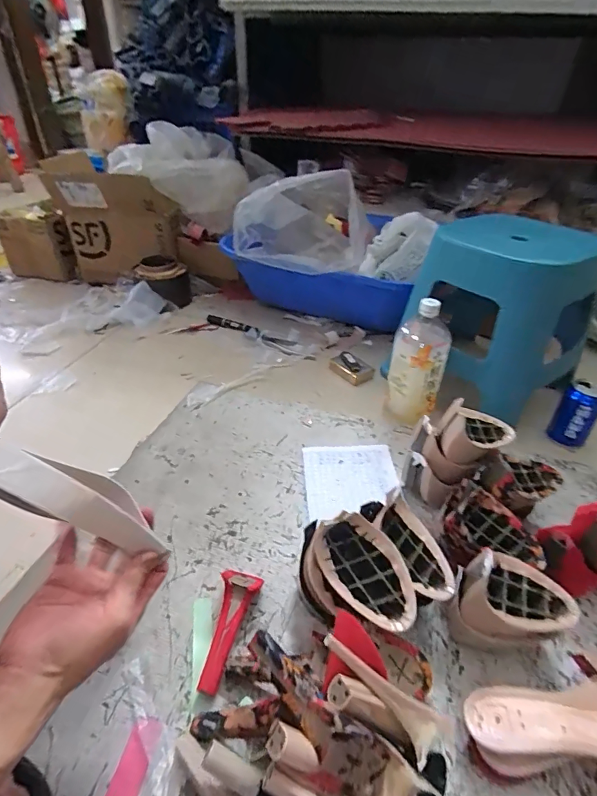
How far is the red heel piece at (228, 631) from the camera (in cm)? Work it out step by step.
Edge pixels: (243, 573), (210, 697)
Physical size ~ 14.6 cm
Size in the image = sqrt((243 - 210)**2 + (697 - 573)**2) = 128 px
Focal length ~ 430 px
Depth = focal length * physical size / size in the image = 430 * 14.6 / 128 = 49.0 cm
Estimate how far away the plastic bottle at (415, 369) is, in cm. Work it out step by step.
Edge pixels: (433, 298), (403, 422)
Physical size ~ 22.7 cm
Size in the image = sqrt((433 - 403)**2 + (422 - 298)**2) = 128 px
Depth = focal length * physical size / size in the image = 430 * 22.7 / 128 = 76.3 cm
